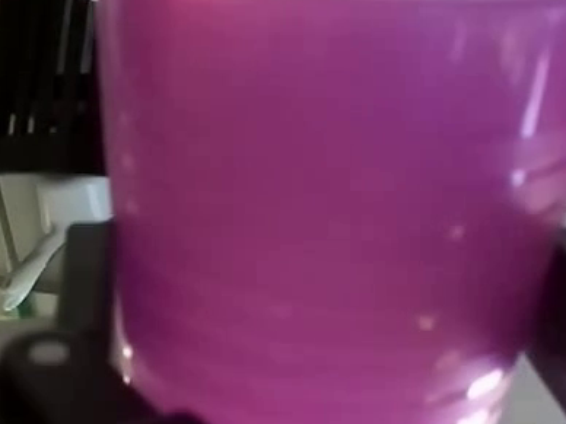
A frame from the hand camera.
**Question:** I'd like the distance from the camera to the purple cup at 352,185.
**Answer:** 134 mm.

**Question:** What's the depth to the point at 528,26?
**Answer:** 128 mm.

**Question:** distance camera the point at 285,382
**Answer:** 147 mm.

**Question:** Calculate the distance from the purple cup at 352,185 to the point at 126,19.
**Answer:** 36 mm.

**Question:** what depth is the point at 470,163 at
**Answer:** 135 mm.

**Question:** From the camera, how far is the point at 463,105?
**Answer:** 130 mm.

